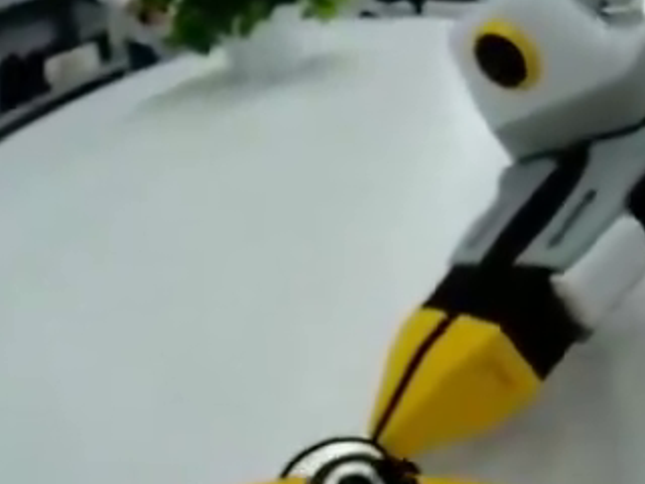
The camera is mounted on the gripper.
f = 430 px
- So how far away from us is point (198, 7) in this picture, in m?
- 0.615 m
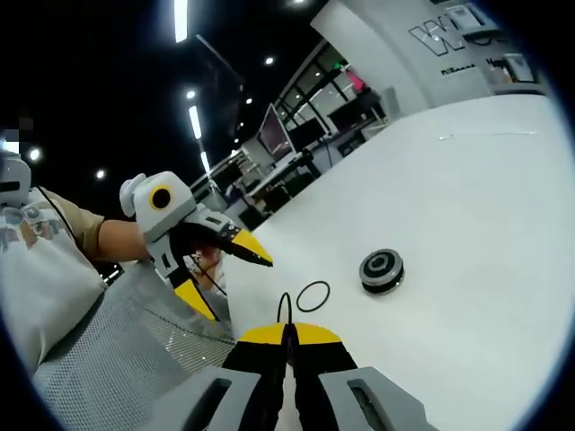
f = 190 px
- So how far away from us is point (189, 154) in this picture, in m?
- 3.596 m
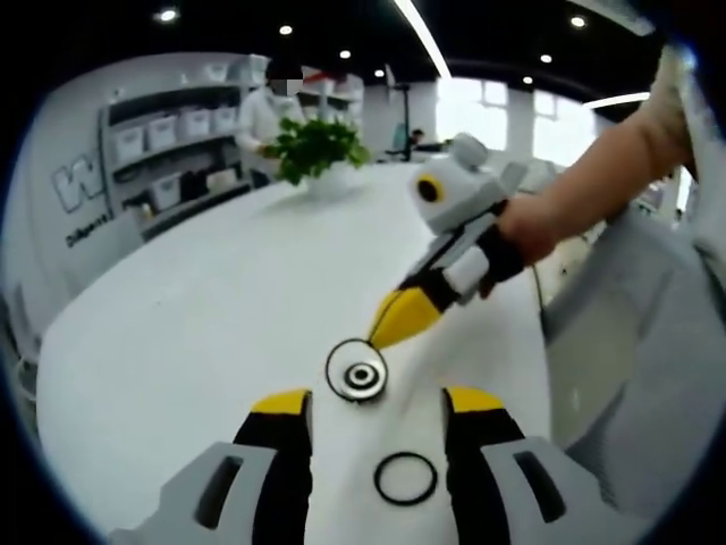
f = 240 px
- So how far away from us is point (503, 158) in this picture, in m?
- 3.990 m
